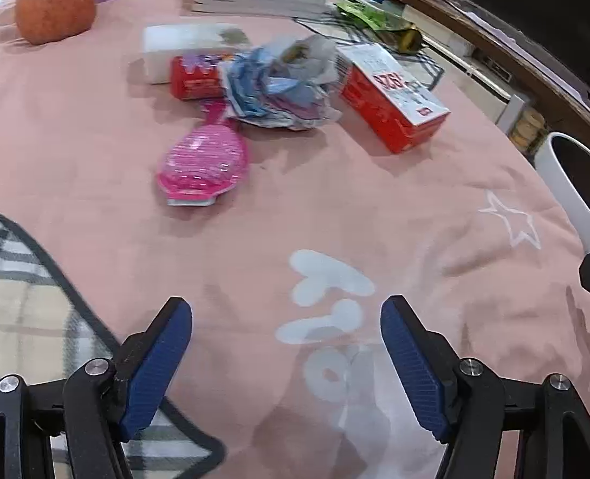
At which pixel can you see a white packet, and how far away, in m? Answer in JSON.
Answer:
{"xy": [186, 42], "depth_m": 0.195}

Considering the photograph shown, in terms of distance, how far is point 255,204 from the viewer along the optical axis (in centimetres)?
16.2

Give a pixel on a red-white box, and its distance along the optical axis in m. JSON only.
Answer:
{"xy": [388, 94], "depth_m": 0.199}

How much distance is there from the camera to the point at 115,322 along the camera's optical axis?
114mm

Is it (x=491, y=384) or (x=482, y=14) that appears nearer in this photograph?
(x=491, y=384)

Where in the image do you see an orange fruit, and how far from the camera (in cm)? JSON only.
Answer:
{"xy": [55, 4], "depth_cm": 19.3}

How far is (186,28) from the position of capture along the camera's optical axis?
207mm

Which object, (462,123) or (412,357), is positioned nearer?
(412,357)

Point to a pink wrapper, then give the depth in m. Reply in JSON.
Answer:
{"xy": [205, 164], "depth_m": 0.151}

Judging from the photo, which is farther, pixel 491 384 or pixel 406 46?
pixel 406 46

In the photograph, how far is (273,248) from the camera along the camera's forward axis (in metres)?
0.150

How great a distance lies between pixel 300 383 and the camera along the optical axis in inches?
4.67

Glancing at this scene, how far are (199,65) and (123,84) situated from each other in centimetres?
6.5

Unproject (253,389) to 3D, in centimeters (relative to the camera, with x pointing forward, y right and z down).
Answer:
(11.3, -1.5, 5.5)

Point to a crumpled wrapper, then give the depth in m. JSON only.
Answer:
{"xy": [283, 86], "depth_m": 0.166}

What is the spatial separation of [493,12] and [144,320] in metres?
1.445

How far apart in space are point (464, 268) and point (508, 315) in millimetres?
39

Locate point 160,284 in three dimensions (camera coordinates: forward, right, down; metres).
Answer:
(0.128, -0.055, 0.019)

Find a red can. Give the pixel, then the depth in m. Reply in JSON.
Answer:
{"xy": [193, 76], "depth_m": 0.180}

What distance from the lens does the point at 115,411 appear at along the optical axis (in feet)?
0.208

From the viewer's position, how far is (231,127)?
18.2 cm

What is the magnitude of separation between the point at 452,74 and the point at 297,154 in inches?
43.98

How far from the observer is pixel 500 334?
0.487ft
